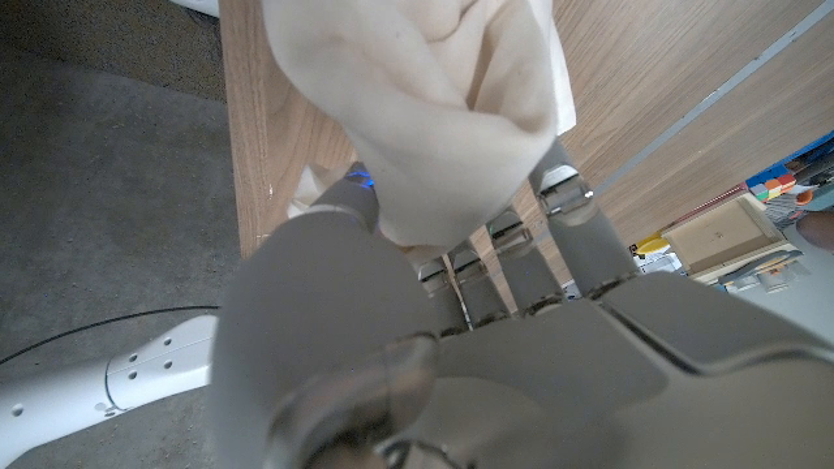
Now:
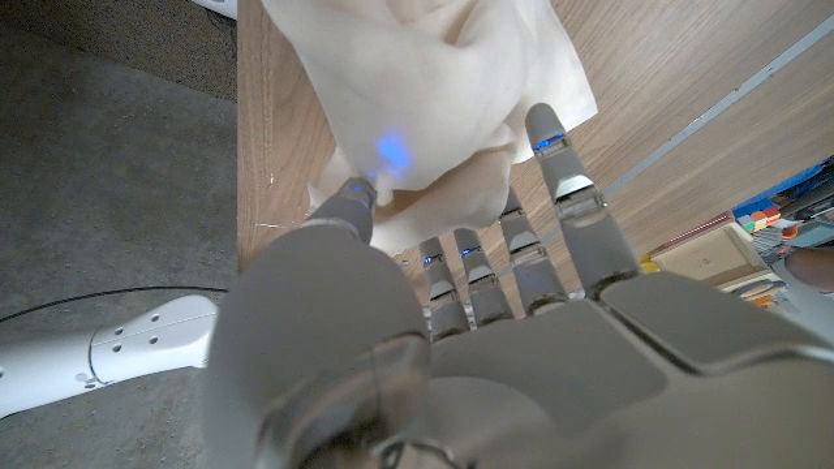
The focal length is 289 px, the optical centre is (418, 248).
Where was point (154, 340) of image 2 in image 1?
[169, 365]
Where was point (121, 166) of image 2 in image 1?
[116, 178]
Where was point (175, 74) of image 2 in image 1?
[161, 78]
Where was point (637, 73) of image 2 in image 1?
[651, 50]
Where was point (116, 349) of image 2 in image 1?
[132, 376]
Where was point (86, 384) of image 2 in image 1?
[106, 413]
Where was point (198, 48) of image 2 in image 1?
[182, 49]
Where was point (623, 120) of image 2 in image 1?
[635, 100]
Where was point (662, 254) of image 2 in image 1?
[672, 230]
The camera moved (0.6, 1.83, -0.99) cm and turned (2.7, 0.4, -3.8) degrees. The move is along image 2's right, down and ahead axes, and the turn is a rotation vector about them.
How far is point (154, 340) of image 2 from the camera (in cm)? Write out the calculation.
In image 1: (169, 365)
Lens distortion: small, but non-square pixels can throw off triangulation
Depth ≈ 32.3 cm
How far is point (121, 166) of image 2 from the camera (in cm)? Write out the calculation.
In image 1: (116, 178)
Lens distortion: small
With the camera's turn undone = (116, 178) rotated by (-2.7, -0.4, 3.8) degrees = (120, 172)
Disparity in y = 172 - 166 = 6 px, too small to triangulate
Depth ≈ 82.4 cm
